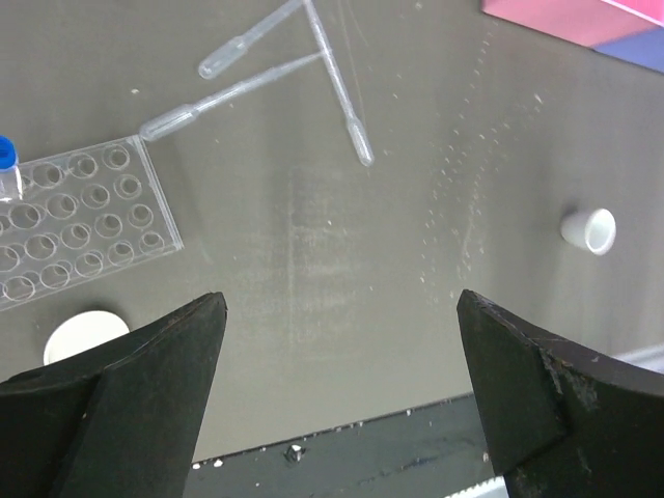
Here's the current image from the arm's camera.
Q: left shift needed to align gripper with the white round cup seen at (588, 230)?
A: no
Q: The blue cap, relative to the gripper: left side or right side?
A: Left, that's it.
Q: remaining TCP advance to the white round cup seen at (588, 230)?
A: About 8.1 inches.
Q: How far must you still advance to be level with the blue cap?
A: 4.2 inches ahead.
